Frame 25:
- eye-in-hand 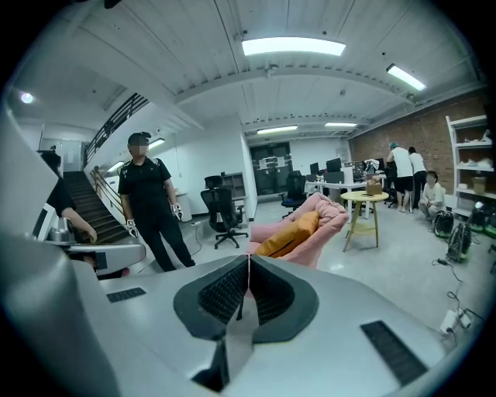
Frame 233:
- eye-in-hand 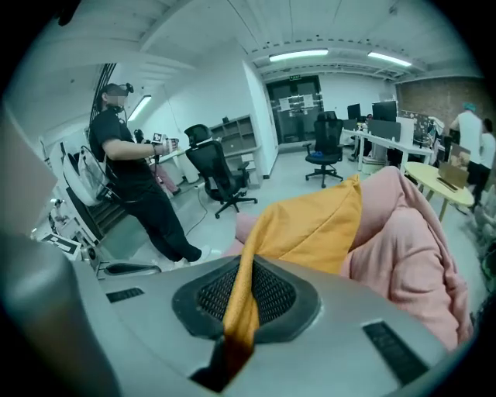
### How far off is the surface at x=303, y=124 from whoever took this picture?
3.47 m

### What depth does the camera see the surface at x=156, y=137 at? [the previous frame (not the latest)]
2.75 m

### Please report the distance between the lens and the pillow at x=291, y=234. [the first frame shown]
0.50 m

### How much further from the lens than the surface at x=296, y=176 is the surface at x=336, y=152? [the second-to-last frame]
1.63 m

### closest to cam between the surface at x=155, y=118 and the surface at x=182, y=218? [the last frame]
The surface at x=182, y=218

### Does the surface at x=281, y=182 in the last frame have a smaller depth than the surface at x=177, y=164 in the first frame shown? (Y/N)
Y

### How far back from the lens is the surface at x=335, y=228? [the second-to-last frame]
0.36 m

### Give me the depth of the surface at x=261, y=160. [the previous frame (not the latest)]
4.97 m

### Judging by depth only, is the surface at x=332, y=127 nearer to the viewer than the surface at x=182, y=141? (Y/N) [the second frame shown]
Y

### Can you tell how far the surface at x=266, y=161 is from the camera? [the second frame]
2.27 m

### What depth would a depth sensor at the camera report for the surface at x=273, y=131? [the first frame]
3.08 m

